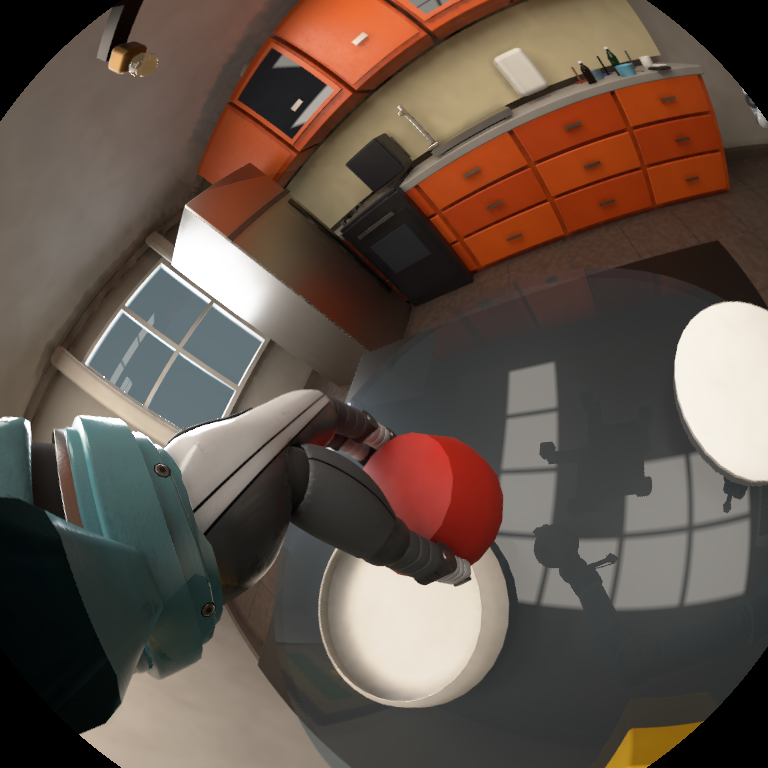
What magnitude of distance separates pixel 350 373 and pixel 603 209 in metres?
2.268

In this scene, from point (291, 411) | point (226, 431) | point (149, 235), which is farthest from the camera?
point (149, 235)

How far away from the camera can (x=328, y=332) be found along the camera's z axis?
6.134 feet

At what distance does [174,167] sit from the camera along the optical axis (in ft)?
4.873

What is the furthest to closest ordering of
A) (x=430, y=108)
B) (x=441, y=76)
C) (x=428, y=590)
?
(x=430, y=108) → (x=441, y=76) → (x=428, y=590)

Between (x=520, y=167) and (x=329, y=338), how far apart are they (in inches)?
67.44

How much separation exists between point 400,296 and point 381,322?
39.8 cm

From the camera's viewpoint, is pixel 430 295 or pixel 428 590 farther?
pixel 430 295

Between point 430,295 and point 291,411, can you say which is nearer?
point 291,411

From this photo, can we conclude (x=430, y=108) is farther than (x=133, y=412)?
No

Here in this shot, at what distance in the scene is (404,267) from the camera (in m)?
2.026

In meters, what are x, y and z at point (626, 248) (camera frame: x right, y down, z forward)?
(1.426, -0.797, 1.070)

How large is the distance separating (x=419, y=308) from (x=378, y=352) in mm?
1553

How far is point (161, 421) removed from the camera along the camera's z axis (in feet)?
6.266

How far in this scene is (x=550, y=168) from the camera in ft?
3.616

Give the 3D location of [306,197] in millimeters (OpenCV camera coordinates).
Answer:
(-725, -1746, 2154)

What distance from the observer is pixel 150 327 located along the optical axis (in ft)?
6.546

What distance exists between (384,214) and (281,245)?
2.375ft

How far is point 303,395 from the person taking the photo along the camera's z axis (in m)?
0.117

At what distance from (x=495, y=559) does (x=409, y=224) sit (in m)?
1.923

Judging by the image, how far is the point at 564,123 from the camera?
822mm

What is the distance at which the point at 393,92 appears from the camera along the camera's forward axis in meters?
1.195

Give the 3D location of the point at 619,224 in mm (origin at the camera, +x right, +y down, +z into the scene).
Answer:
(1547, -1048, 1161)
